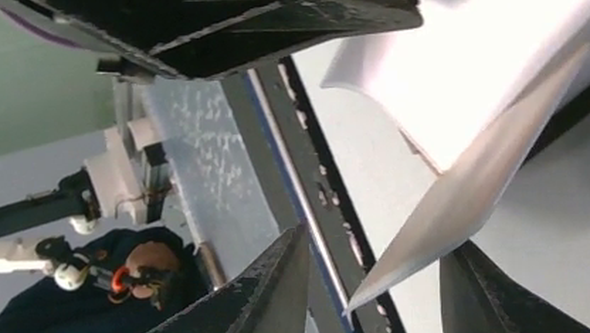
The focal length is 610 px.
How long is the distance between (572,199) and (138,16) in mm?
133

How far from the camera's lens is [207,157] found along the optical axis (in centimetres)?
58.9

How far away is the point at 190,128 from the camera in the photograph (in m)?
0.62

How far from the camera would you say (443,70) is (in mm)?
184

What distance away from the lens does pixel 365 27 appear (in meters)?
0.18

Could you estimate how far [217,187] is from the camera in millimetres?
594

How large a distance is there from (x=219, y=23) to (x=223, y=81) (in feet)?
0.90

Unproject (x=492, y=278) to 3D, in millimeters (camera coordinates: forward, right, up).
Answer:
(104, 35, -20)

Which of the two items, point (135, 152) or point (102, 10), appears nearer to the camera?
point (102, 10)

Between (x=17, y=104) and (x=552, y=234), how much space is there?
1.96 m

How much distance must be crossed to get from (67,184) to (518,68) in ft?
3.41

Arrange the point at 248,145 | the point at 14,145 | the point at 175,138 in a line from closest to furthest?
the point at 248,145
the point at 175,138
the point at 14,145

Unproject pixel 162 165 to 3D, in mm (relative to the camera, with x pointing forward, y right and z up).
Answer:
(840, -171, 2)

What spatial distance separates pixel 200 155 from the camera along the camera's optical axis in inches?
24.09

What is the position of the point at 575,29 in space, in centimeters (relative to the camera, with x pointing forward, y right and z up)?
(13.6, 6.6, 3.2)

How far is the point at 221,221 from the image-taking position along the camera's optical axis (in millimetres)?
629

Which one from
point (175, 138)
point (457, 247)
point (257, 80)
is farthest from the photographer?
point (175, 138)

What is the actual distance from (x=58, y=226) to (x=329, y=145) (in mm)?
964

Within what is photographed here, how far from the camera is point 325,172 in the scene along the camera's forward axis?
0.33 meters

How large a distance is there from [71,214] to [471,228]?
106.0cm

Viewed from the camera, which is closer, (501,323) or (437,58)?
(501,323)

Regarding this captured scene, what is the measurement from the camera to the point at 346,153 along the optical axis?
0.995ft

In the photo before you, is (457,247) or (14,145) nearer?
(457,247)
